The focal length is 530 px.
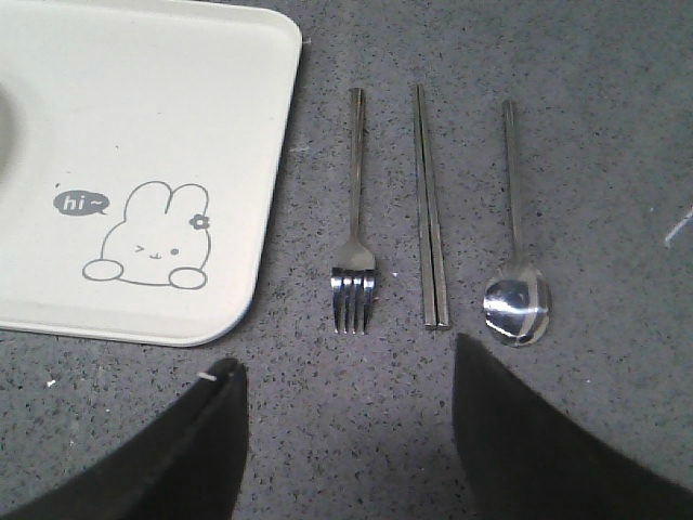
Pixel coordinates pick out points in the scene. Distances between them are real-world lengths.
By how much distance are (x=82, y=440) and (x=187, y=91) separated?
230 mm

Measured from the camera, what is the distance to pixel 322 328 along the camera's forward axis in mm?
288

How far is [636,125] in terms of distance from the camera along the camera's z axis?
37.6 cm

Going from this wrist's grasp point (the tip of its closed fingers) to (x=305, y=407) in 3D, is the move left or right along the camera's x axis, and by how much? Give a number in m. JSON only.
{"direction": "left", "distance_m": 0.022}

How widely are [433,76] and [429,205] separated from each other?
0.383ft

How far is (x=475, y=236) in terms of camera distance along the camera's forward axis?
12.70 inches

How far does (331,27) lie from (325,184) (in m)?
0.152

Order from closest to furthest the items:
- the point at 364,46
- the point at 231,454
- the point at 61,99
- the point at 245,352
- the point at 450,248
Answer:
the point at 231,454 < the point at 245,352 < the point at 450,248 < the point at 61,99 < the point at 364,46

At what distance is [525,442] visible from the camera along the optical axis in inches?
3.09

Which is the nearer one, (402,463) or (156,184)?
(402,463)

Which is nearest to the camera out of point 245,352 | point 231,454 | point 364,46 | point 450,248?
point 231,454

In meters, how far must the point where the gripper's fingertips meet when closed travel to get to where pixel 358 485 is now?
0.155

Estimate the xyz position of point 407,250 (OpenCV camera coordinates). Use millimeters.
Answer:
(38, 2, 316)

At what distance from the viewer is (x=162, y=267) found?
11.81 inches

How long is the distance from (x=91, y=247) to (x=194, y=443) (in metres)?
0.255

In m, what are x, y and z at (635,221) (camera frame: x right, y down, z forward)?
(0.181, -0.016, 0.334)

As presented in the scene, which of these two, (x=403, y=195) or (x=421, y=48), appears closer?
(x=403, y=195)

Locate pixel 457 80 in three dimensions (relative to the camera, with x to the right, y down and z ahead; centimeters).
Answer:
(8.4, -12.2, 39.2)

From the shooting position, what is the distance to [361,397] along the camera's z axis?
27.0 cm

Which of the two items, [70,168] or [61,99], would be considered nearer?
[70,168]

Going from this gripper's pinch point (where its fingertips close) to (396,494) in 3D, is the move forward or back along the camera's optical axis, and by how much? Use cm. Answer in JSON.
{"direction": "forward", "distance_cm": 13.2}

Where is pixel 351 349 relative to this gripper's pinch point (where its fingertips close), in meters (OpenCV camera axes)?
(0.001, 0.022, 0.166)

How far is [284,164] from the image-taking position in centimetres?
34.4

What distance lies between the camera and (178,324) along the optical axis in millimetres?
282

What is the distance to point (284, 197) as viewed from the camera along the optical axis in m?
0.330

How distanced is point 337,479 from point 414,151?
0.208 meters

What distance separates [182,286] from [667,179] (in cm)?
31.3
